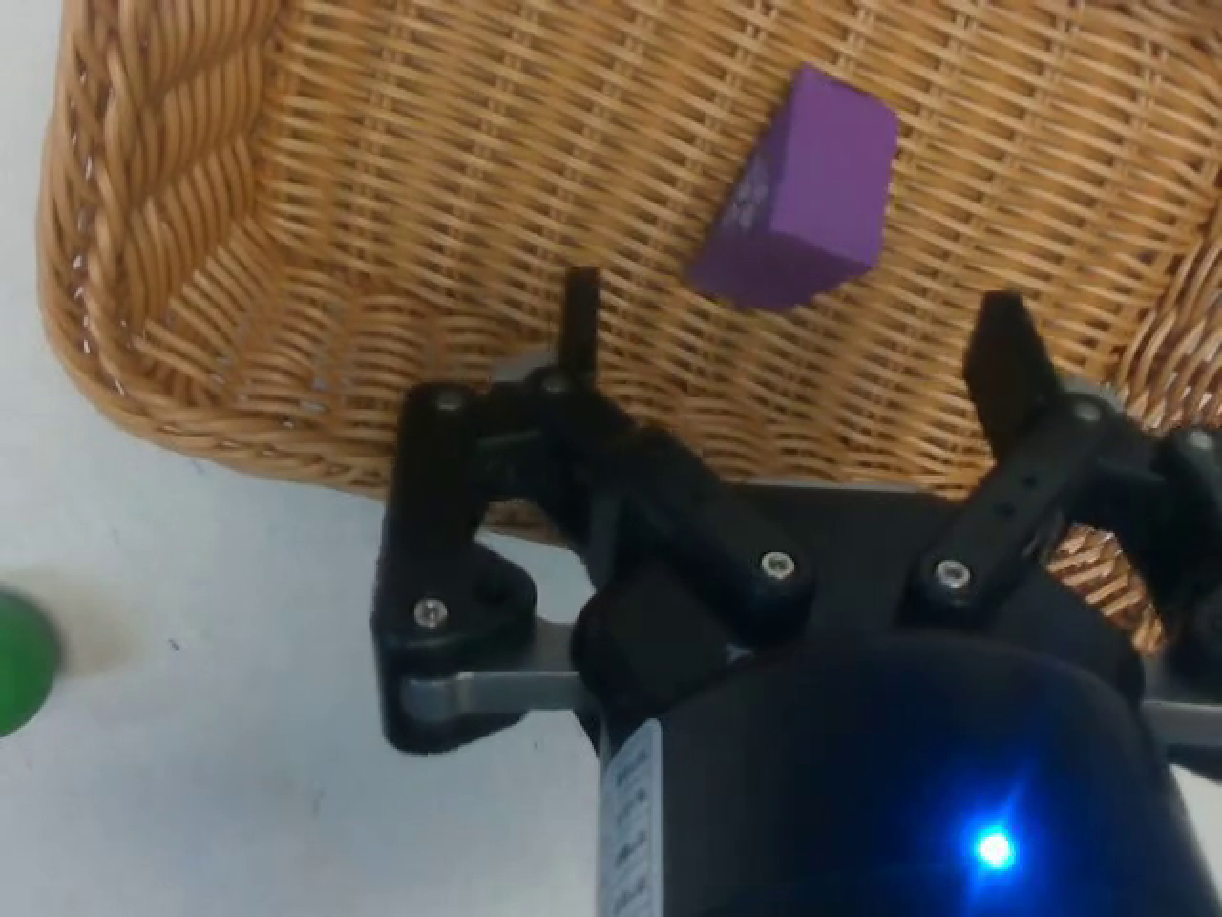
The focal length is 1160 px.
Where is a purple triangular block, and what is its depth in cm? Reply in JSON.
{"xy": [799, 193], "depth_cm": 25.8}
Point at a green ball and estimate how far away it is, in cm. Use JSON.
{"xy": [18, 661], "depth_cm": 33.8}
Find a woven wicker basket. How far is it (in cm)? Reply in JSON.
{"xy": [228, 287], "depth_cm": 27.5}
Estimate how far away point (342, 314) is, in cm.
28.8
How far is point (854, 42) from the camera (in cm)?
27.8
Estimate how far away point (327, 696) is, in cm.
38.8
